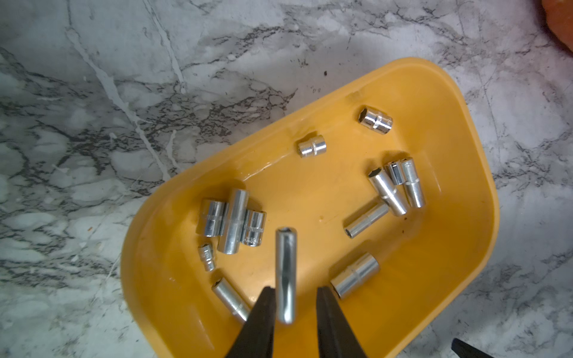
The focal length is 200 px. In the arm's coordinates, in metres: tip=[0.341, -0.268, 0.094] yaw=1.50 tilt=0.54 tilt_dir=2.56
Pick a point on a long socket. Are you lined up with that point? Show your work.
Long socket: at (285, 273)
Where the gripper would land: (285, 284)
Error right in the image ~ 0.001 m
Error up in the image ~ 0.006 m
Image right, in the arm's axes = (cos(yaw), sin(yaw)) = (cos(1.50), sin(1.50)) = (0.071, 0.997)
Image up, in the arm's axes = (-sin(yaw), cos(yaw)) = (-0.997, 0.071)
Move = error right * image right + error up * image up = 0.001 * (0.071, 0.997) + 0.006 * (-0.997, 0.071) = (-0.006, 0.001) m
Target = tip + move = (0.341, -0.268) + (-0.006, 0.001) = (0.335, -0.267) m
Length of the move = sqrt((-0.006)**2 + 0.001**2) = 0.006 m
Lined up (within 0.02 m)? 0.006 < 0.02, so yes
